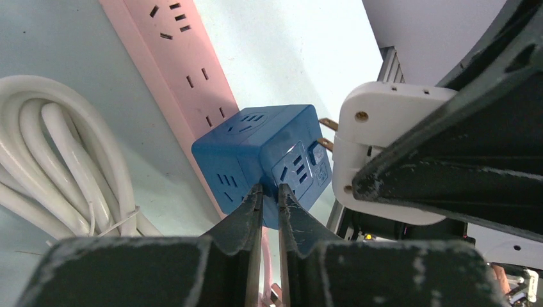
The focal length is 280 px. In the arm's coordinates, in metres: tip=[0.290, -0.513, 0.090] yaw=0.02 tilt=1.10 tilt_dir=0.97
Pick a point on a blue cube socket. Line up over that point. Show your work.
Blue cube socket: pixel (260, 148)
Spot straight below the gripper: (225, 181)
Gap right in the image ~ -0.008 m (as if seen from straight overhead; perspective puts the point's pixel right of the landing spot)
Gap up in the image ~ 0.021 m
Image right, in the arm's axes = (cos(yaw), sin(yaw)) = (cos(0.02), sin(0.02)) = (1.000, 0.020)
Image up, in the arm's axes = (-sin(yaw), cos(yaw)) = (-0.020, 1.000)
Move = gap right * image right + gap up * image up = -0.008 * (1.000, 0.020) + 0.021 * (-0.020, 1.000) = (-0.008, 0.021) m
Target = tip + move = (0.290, -0.513) + (-0.008, 0.021) = (0.282, -0.492) m
Length of the move = sqrt((-0.008)**2 + 0.021**2) = 0.022 m
Lined up to begin with (within 0.02 m)? 0.022 >= 0.02, so no
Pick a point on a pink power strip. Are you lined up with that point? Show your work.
Pink power strip: pixel (159, 25)
Spot straight below the gripper: (225, 181)
Gap right in the image ~ -0.032 m
Gap up in the image ~ 0.091 m
Image right, in the arm's axes = (cos(yaw), sin(yaw)) = (cos(0.02), sin(0.02)) = (1.000, 0.020)
Image up, in the arm's axes = (-sin(yaw), cos(yaw)) = (-0.020, 1.000)
Move = gap right * image right + gap up * image up = -0.032 * (1.000, 0.020) + 0.091 * (-0.020, 1.000) = (-0.034, 0.090) m
Target = tip + move = (0.290, -0.513) + (-0.034, 0.090) = (0.256, -0.423) m
Length of the move = sqrt((-0.034)**2 + 0.090**2) = 0.096 m
Lined up (within 0.02 m)? 0.096 >= 0.02, so no
